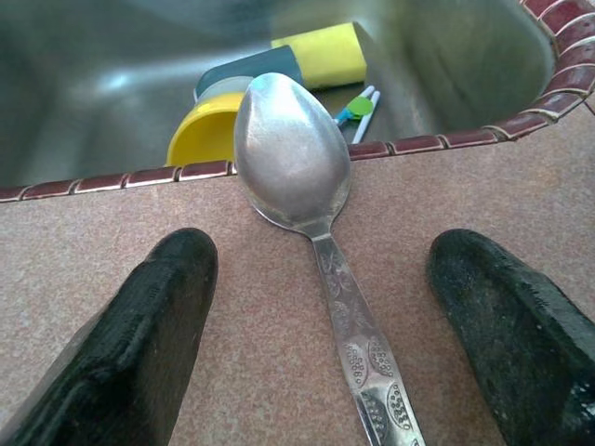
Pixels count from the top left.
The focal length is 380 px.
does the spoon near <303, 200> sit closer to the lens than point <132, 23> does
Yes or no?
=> Yes.
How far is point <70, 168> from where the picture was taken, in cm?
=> I'd say 35.2 cm.
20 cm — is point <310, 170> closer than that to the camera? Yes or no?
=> Yes.
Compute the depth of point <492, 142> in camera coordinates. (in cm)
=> 12.6 cm.
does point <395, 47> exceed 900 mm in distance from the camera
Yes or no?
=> No.
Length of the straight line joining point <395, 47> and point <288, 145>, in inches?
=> I'd say 12.6 in.
